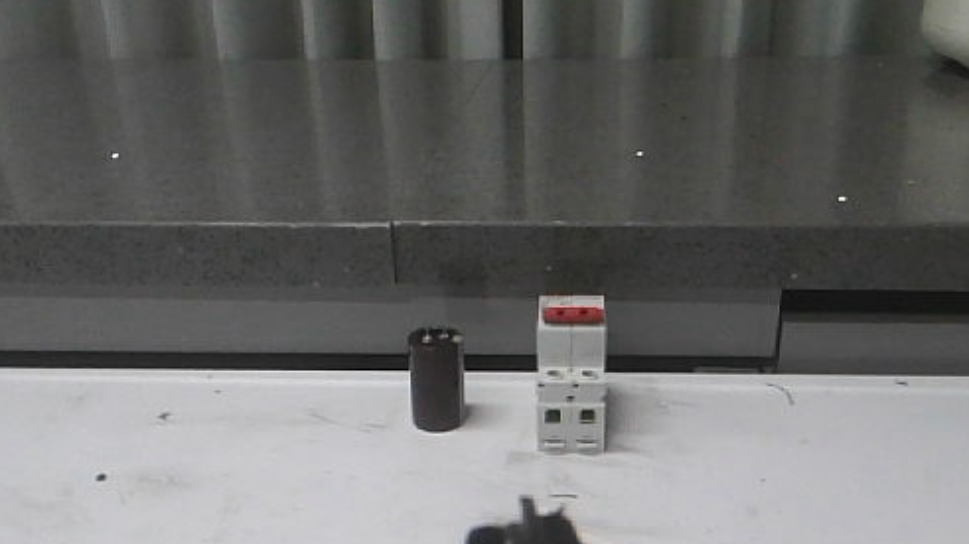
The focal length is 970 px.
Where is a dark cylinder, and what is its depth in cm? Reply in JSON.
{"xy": [437, 347], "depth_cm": 51.1}
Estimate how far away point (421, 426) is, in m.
0.532
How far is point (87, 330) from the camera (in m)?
0.612
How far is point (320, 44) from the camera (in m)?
1.154
